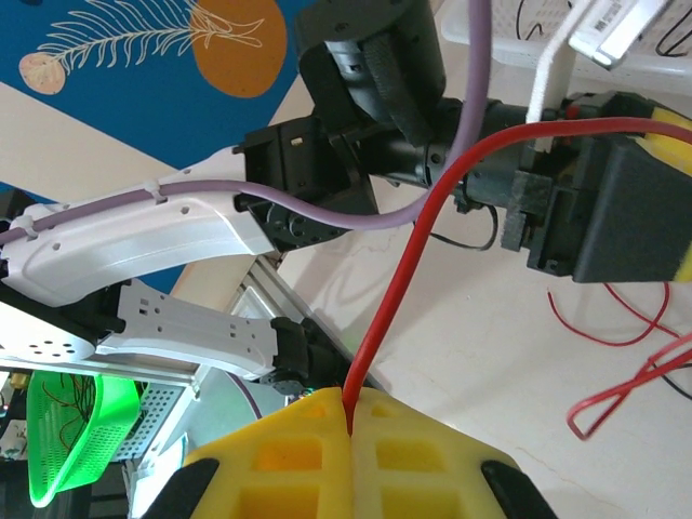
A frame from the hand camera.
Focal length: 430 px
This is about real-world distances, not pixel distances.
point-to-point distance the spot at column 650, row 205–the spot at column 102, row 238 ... 29.5 cm
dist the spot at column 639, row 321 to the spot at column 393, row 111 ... 34.7 cm
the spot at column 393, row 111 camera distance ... 21.3 cm
